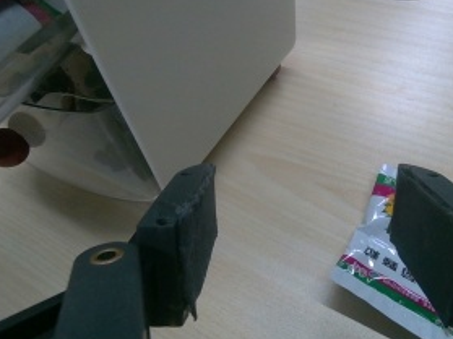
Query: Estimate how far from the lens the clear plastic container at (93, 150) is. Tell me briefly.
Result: Estimated at 15.8 cm.
